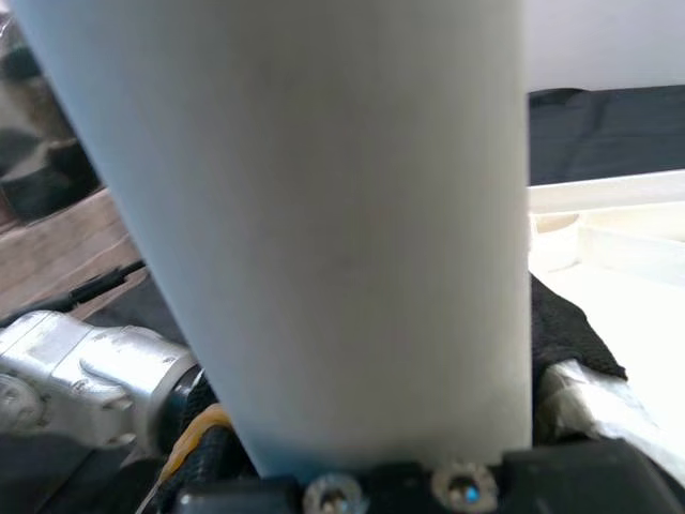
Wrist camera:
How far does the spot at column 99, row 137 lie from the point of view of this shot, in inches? The depth is 1.9 in.
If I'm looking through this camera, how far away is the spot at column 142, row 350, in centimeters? Roughly 23.9 cm.
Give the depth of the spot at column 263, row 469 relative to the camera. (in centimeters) 7.0 cm, roughly.
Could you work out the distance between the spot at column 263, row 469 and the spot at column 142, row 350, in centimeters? That's roughly 19.6 cm.
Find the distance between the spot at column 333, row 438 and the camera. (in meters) Close to 0.062 m.
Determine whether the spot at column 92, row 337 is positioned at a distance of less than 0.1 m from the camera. No.
